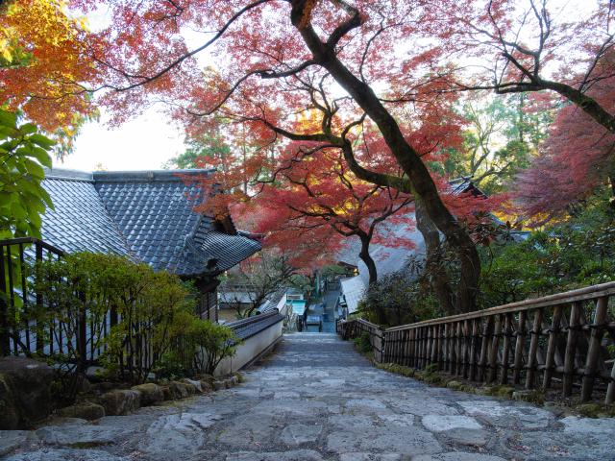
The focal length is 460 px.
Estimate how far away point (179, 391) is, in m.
4.703
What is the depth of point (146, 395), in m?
4.094
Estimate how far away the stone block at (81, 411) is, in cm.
324.4
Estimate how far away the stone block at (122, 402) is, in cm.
353.9
